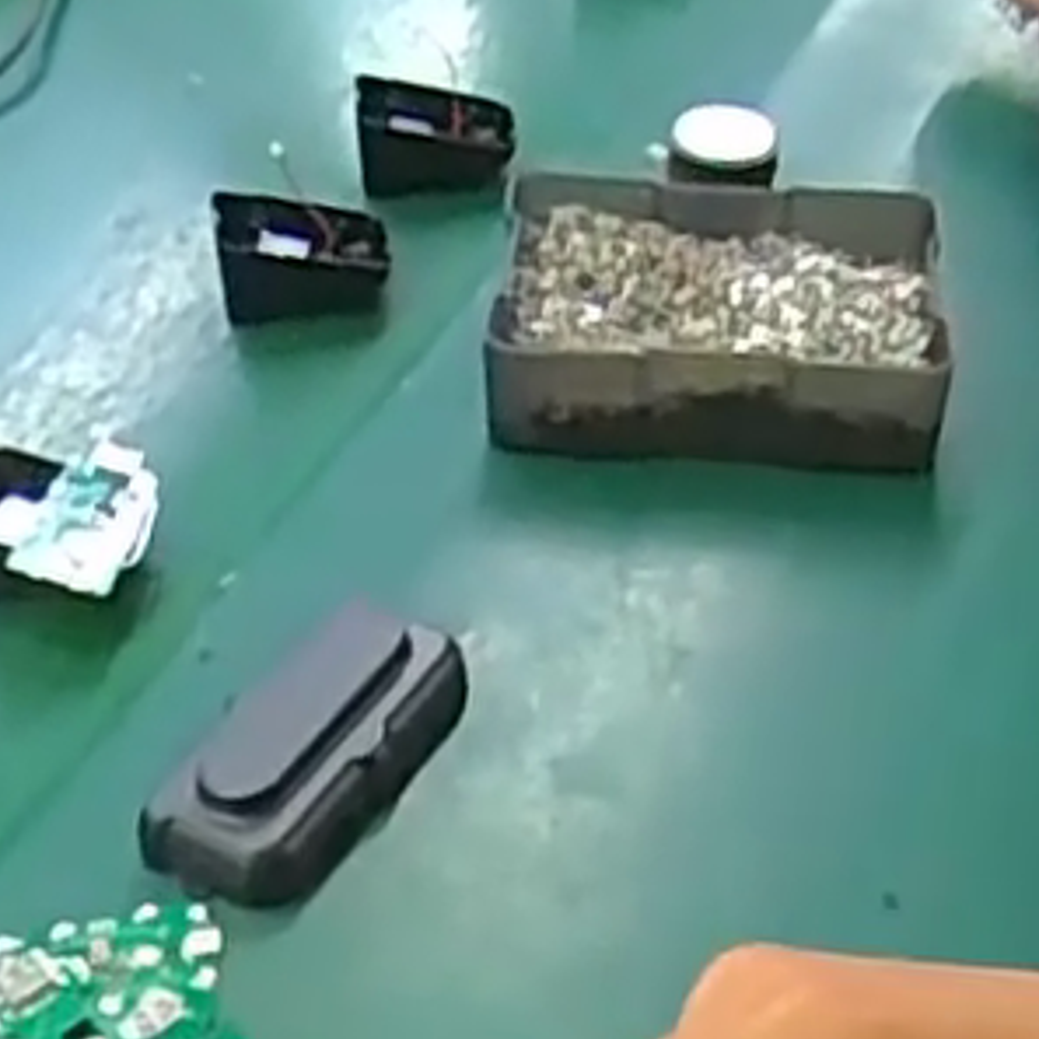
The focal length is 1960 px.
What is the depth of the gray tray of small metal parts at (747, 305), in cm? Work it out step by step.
Endpoints: (489, 314), (951, 338)
Physical size ~ 17.0 cm
Size in the image = sqrt((951 - 489)**2 + (338 - 314)**2) = 463 px
Depth = focal length * physical size / size in the image = 1960 * 17.0 / 463 = 72.0 cm
